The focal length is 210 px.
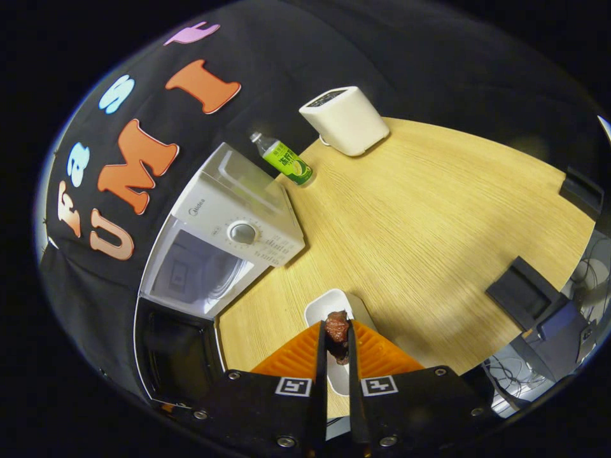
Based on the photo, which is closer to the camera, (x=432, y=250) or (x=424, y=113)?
(x=432, y=250)

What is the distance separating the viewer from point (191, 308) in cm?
44.9

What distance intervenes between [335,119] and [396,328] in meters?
0.409

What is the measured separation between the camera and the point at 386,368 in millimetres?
68

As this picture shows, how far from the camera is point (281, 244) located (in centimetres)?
33.2

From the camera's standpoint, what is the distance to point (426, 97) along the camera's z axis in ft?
1.651

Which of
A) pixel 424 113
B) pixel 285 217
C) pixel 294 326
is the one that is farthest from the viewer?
pixel 424 113

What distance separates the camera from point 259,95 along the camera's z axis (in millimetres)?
551

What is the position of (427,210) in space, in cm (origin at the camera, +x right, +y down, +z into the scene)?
(16.8, -3.0, 24.3)

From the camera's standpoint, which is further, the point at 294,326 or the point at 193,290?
the point at 193,290

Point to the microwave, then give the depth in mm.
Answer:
(230,235), 296 mm

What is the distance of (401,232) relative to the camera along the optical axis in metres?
0.256

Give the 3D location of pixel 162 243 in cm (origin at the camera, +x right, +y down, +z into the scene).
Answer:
(-26.4, 2.7, 30.2)

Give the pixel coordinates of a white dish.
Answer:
(332, 305)

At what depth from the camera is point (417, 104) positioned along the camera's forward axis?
575mm

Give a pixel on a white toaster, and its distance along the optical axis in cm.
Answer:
(345, 119), 34.2 cm

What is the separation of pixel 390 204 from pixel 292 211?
218 mm

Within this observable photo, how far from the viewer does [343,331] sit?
117mm

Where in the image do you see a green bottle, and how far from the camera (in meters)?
(284, 159), 0.461 meters

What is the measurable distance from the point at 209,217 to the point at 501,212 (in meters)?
0.392

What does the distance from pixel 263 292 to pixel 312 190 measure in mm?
294
